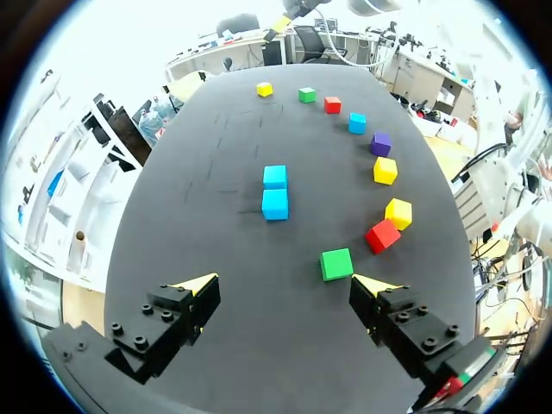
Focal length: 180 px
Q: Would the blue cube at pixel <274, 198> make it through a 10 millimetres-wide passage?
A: nope
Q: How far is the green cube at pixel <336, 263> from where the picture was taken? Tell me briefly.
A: About 185 millimetres.
